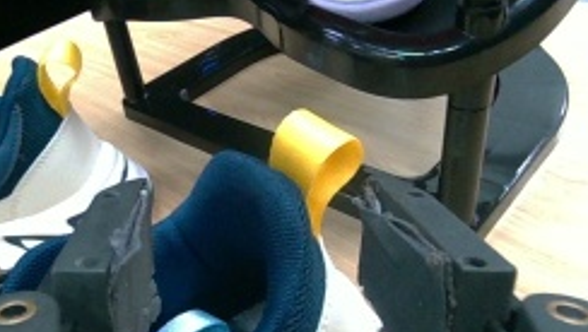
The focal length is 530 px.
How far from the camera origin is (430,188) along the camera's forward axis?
0.928 ft

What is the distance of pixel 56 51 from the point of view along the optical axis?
0.778ft

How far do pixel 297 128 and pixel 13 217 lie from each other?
0.577 ft

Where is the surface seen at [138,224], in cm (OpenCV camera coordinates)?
(-2.6, 1.0, 8.5)

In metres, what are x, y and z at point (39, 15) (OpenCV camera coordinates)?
(-0.342, -0.204, 0.670)

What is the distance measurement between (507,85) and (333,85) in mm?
114

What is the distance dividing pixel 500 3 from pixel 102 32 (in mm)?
455

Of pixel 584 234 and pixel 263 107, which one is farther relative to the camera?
pixel 263 107

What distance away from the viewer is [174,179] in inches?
12.77

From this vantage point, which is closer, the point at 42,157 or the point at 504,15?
the point at 504,15

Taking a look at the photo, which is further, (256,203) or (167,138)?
(167,138)

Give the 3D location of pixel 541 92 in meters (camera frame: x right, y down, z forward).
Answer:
(0.145, -0.043, 0.340)

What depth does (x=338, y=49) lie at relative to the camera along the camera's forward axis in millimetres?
215

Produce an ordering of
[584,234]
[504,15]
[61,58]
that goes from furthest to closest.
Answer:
[584,234] > [61,58] > [504,15]

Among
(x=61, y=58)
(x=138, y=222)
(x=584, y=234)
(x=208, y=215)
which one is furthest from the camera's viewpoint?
(x=584, y=234)

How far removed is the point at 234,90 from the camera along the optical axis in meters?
0.41

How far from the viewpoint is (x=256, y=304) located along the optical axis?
6.95 inches

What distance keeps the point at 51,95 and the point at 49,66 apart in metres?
0.01

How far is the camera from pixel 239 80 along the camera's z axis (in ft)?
1.38

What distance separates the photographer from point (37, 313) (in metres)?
0.06

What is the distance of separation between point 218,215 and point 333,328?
4.9 centimetres

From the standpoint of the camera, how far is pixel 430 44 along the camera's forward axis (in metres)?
0.20

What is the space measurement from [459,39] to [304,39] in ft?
0.20
